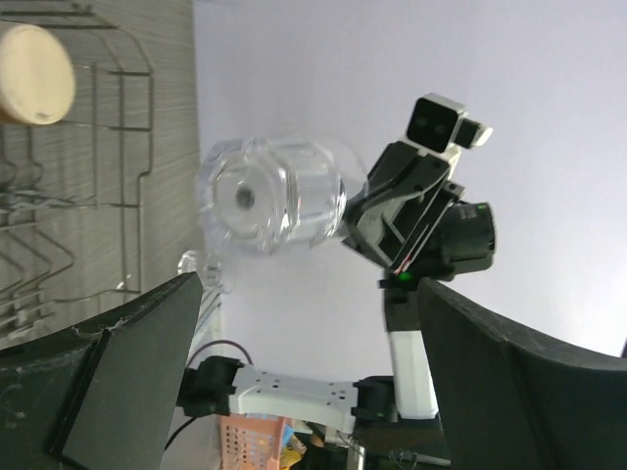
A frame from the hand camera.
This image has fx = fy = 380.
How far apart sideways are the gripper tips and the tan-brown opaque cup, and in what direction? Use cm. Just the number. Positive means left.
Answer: 19
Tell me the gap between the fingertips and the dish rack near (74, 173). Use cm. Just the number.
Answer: 39
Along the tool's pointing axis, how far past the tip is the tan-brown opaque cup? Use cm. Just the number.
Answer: 16
